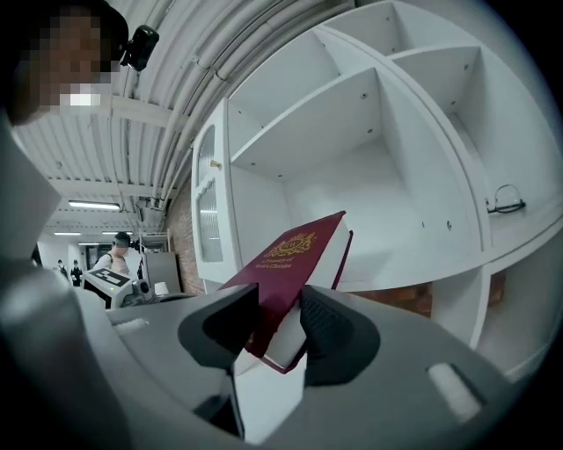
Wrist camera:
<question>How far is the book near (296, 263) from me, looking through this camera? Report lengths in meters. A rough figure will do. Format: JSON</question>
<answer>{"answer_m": 0.13}</answer>
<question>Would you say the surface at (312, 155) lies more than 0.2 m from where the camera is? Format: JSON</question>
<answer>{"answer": true}</answer>
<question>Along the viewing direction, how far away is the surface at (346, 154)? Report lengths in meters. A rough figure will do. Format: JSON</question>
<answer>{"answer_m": 0.37}</answer>
